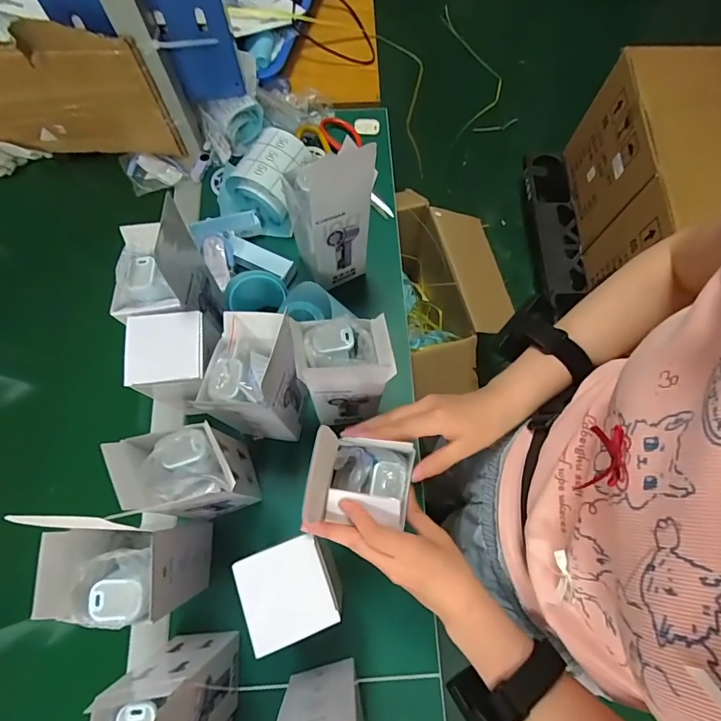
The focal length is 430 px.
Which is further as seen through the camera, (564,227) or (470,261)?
(564,227)

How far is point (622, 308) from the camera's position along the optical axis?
14.67 inches

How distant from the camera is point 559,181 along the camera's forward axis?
4.886 ft

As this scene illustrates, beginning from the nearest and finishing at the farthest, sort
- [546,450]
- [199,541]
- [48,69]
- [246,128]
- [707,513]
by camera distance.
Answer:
[707,513]
[546,450]
[199,541]
[48,69]
[246,128]

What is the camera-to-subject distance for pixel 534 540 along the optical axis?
1.054ft

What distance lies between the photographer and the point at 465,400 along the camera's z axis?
0.389 metres

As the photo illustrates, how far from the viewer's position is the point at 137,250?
444 millimetres

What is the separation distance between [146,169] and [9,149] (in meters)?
0.201

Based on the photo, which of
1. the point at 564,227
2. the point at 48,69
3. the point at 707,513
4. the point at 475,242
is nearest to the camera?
the point at 707,513

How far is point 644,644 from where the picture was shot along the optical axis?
0.197 meters

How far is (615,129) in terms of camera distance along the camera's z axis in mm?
1108

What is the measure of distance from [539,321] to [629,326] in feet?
0.238

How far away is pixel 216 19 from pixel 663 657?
2.409 ft

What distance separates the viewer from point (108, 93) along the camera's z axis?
0.580 m

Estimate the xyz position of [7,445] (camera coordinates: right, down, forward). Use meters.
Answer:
(-0.560, 0.135, 0.689)

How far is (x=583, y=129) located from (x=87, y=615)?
155.1cm

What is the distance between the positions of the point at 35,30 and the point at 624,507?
71.7cm

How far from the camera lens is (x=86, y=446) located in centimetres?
72.5

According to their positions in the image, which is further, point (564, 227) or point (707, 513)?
point (564, 227)

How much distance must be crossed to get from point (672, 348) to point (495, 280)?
98.1 cm

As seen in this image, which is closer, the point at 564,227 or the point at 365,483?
the point at 365,483

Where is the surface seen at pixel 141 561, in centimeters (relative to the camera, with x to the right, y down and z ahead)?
(-18.2, 16.7, 36.2)

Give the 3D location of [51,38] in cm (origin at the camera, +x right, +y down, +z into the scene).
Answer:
(-35.3, -36.7, 49.6)
